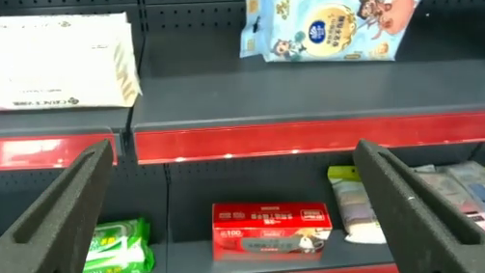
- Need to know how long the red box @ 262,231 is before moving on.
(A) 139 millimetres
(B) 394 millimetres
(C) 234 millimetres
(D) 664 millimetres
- (C)
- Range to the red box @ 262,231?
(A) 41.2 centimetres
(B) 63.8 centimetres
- (B)
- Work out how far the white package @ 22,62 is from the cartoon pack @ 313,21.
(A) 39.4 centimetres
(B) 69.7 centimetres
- (A)
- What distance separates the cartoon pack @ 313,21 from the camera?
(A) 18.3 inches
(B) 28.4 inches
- (A)
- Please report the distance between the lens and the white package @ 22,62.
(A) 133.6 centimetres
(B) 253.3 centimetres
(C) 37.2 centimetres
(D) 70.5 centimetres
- (C)
